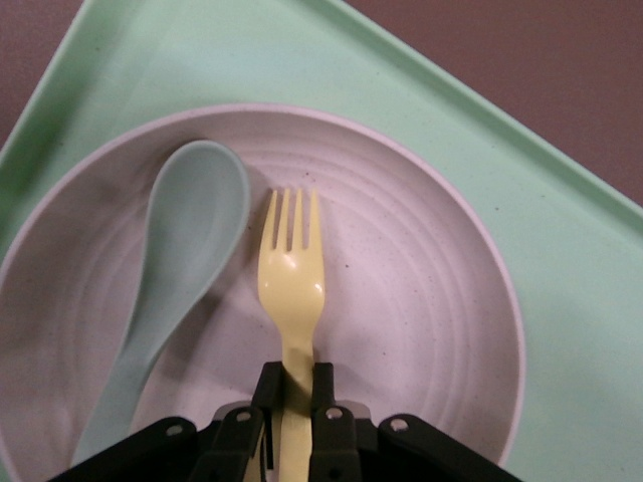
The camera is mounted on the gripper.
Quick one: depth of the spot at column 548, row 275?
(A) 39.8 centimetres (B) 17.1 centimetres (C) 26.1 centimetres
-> (B)
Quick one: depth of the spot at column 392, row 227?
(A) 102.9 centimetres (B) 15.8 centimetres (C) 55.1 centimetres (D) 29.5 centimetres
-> (B)
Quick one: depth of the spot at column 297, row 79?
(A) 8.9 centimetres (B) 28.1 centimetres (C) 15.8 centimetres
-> (C)
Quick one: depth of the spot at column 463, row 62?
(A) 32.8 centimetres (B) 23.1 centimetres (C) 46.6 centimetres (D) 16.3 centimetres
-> (D)
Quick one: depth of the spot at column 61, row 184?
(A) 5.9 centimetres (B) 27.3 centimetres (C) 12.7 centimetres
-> (C)
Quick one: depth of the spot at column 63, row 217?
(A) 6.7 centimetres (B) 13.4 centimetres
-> (B)
